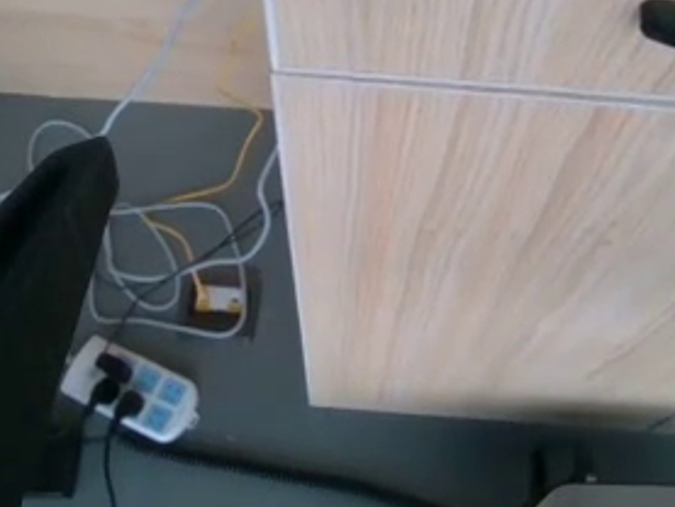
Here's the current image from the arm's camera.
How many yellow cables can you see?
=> One yellow cable.
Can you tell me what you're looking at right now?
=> I see a light wood-grain cabinet standing on a grey floor, with tangled cables and a power strip to its left and a dark shape at the left edge.
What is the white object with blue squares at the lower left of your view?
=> It's a power strip with black plugs in it.
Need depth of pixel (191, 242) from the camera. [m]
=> 1.125 m
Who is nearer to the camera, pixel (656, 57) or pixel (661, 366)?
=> pixel (656, 57)
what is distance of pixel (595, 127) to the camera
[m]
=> 0.419 m
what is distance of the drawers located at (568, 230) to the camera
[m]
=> 0.533 m
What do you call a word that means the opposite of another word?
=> It's called an antonym.
